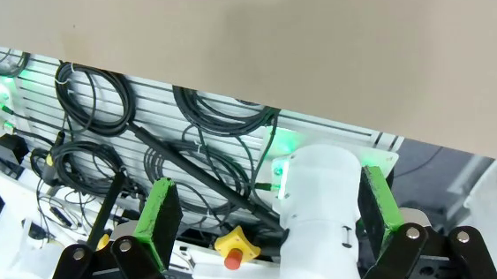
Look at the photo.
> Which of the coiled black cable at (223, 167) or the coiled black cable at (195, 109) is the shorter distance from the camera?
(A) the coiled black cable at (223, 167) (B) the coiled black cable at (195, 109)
(B)
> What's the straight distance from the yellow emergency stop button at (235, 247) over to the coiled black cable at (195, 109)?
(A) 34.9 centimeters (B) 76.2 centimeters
(A)
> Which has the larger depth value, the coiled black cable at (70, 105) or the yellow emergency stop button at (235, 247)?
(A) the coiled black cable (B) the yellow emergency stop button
(B)
